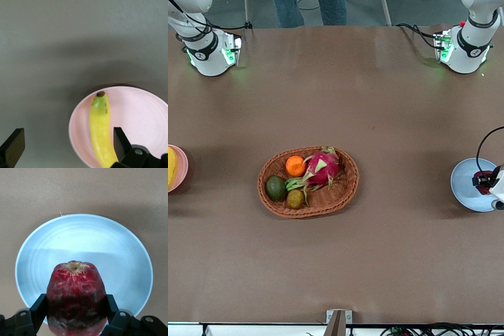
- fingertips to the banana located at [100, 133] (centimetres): right by 5.2, down by 5.8, forward by 10.1
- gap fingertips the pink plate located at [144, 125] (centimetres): 18.0
